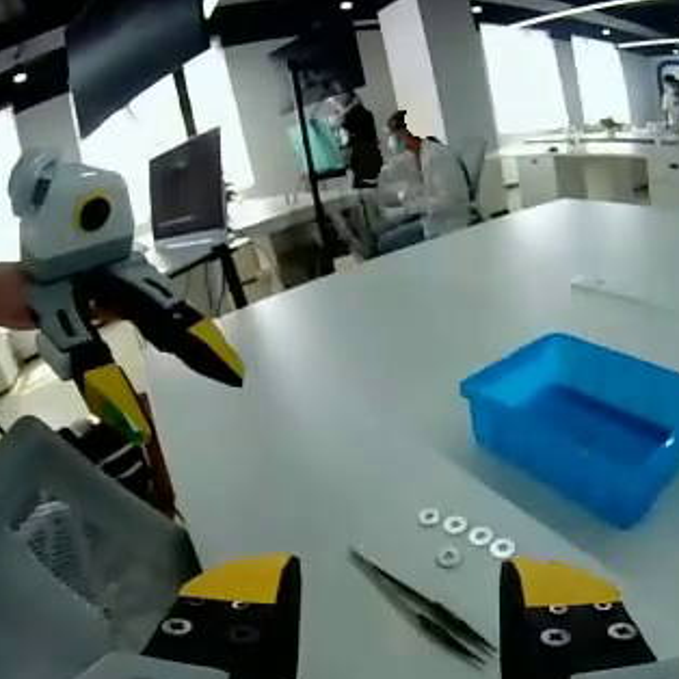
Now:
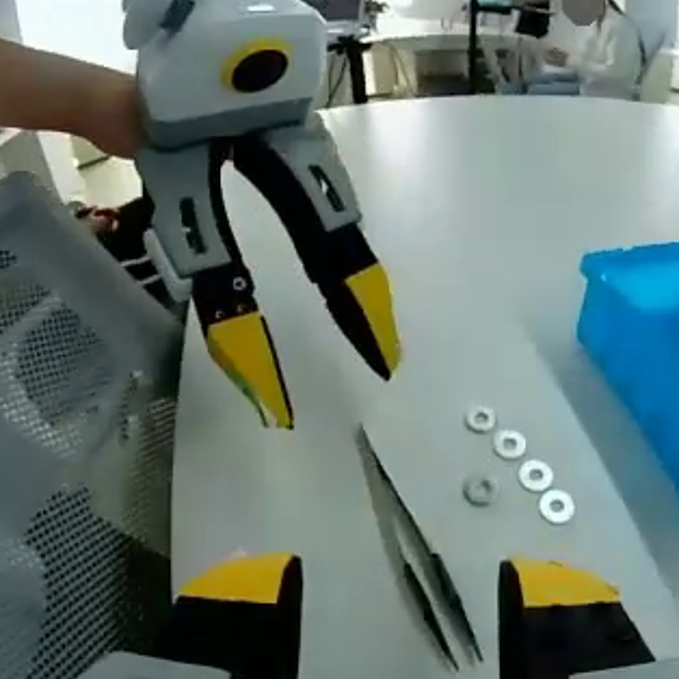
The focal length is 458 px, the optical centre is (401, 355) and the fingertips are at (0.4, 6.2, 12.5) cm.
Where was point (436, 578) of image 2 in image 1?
[440, 615]
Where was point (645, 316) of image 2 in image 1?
[517, 407]
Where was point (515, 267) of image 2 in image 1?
[412, 406]
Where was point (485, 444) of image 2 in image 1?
[438, 530]
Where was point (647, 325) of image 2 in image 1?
[521, 412]
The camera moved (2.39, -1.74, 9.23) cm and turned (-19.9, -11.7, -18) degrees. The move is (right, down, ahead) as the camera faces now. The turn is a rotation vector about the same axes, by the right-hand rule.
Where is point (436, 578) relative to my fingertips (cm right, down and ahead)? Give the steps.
Match in image 1: (440, 615)
Lens distortion: too large to triangulate
Depth by eye ~ 16.6 cm
Right of the camera ~ 1.4 cm
Down from the camera ~ 8.9 cm
Offset = (right, down, depth) - fingertips = (1.4, 8.9, 16.6) - (0.4, 6.2, 12.5) = (1.0, 2.7, 4.1) cm
Between the fingers? no
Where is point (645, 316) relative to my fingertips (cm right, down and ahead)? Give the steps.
Match in image 1: (517, 407)
Lens distortion: too large to triangulate
Depth by eye ~ 19.2 cm
Right of the camera ~ 11.4 cm
Down from the camera ~ -1.8 cm
Offset = (right, down, depth) - fingertips = (11.4, -1.8, 19.2) - (0.4, 6.2, 12.5) = (11.0, -8.0, 6.7) cm
Between the fingers? no
